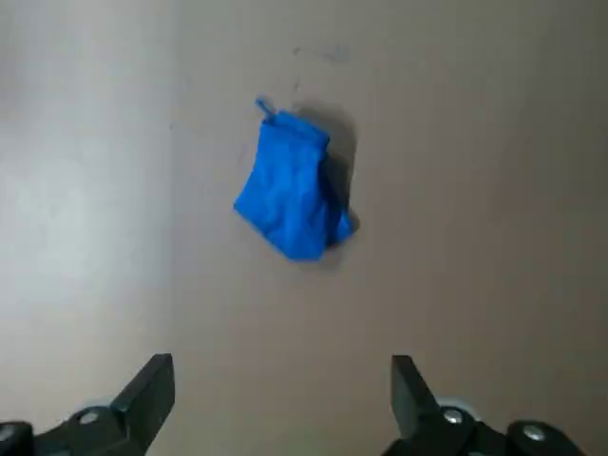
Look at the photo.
- Range to the blue cloth at 288,199?
Options: 845 millimeters | 91 millimeters | 402 millimeters | 192 millimeters
- 402 millimeters
- How far is the blue cloth at 288,199 from the tool's pointing line, up or down, in the wrist camera image?
Options: 58 millimeters up | 58 millimeters down
- 58 millimeters up
